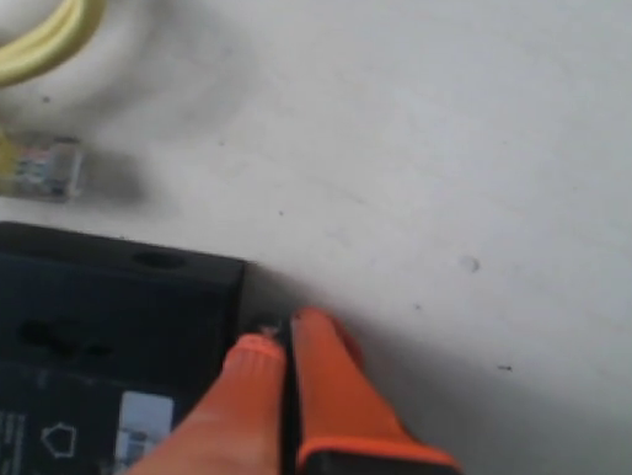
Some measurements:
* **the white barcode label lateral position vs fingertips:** left 2.5 centimeters
